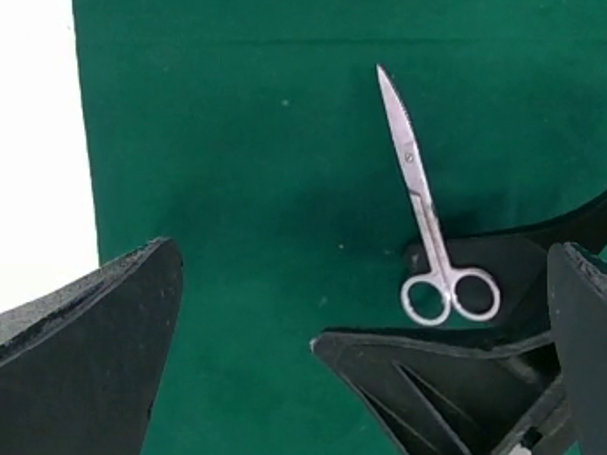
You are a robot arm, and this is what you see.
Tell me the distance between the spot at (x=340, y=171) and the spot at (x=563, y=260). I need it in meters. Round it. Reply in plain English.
Roughly 0.21 meters.

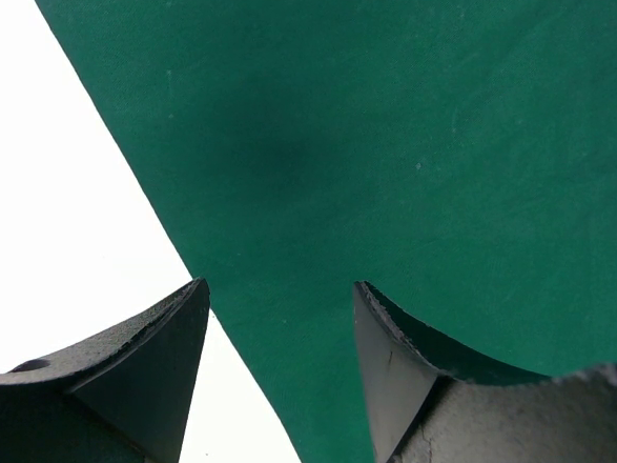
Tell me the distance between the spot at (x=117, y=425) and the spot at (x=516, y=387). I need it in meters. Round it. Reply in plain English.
Roughly 0.07 meters.

